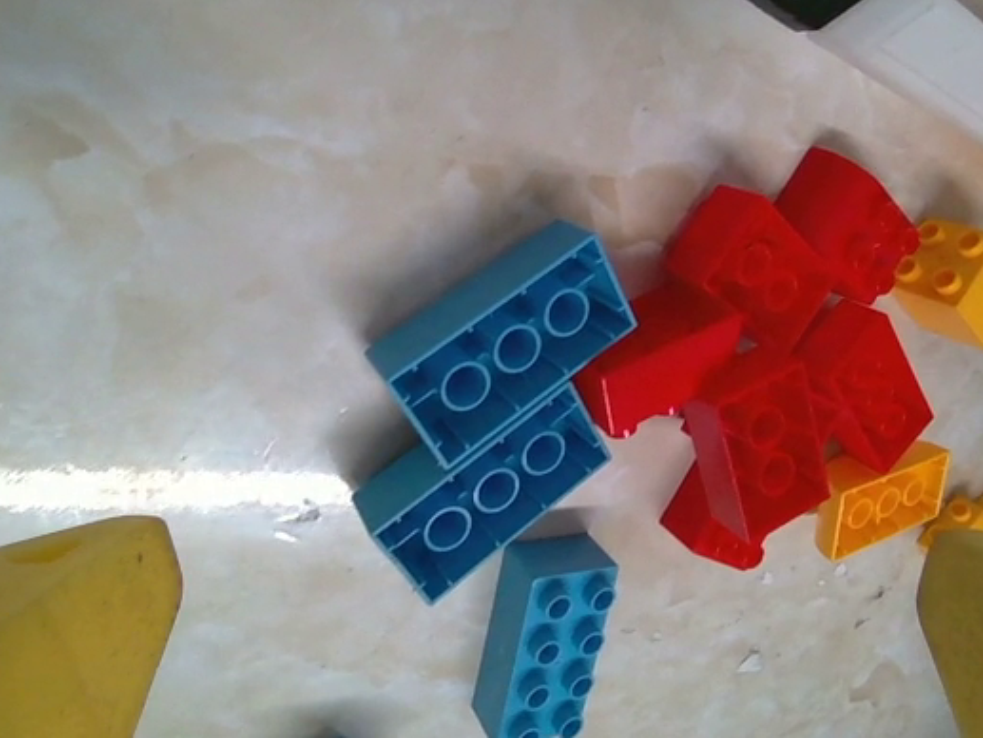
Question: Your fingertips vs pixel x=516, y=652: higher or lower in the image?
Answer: higher

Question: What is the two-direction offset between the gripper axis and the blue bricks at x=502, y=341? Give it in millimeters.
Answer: left 12 and down 26

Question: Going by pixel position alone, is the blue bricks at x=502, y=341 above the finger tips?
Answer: yes

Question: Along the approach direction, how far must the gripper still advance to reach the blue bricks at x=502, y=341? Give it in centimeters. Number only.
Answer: 10.0

